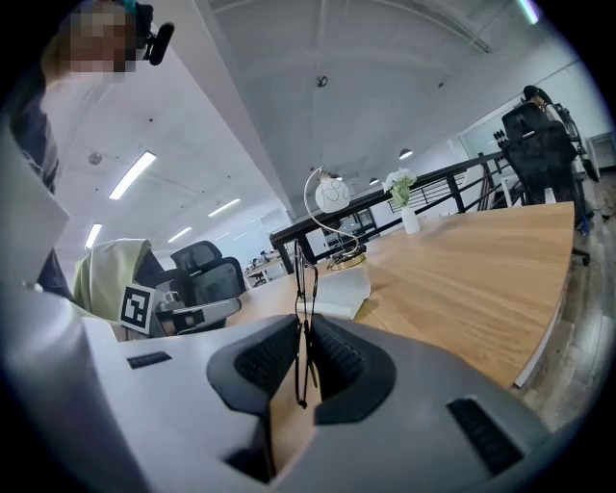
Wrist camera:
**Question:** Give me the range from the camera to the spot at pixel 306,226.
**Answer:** 859 mm, roughly.

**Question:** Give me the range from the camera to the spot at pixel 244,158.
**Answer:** 3356 mm, roughly.

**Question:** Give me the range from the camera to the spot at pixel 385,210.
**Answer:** 6359 mm, roughly.

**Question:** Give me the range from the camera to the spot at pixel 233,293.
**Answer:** 878 mm, roughly.

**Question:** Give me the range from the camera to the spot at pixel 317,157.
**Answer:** 4234 mm, roughly.

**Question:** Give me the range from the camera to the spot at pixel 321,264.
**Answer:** 755 mm, roughly.

